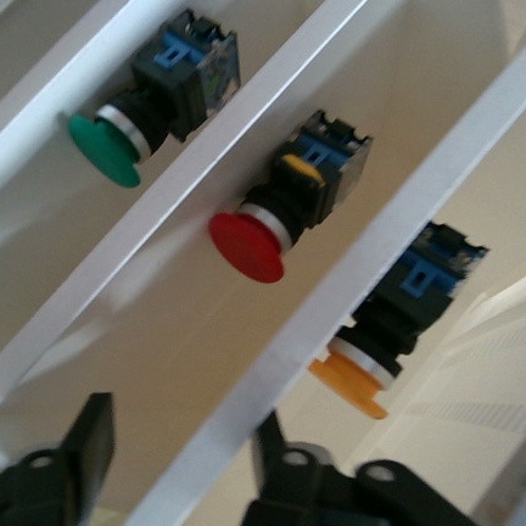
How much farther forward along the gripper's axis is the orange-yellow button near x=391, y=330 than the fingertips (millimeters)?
roughly 37 mm
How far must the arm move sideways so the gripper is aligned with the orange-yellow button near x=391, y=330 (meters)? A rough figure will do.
right 0.09 m
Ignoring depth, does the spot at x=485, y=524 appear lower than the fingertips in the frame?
yes
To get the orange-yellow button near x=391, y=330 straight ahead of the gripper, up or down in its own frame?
up
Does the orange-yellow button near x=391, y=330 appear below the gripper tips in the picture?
no
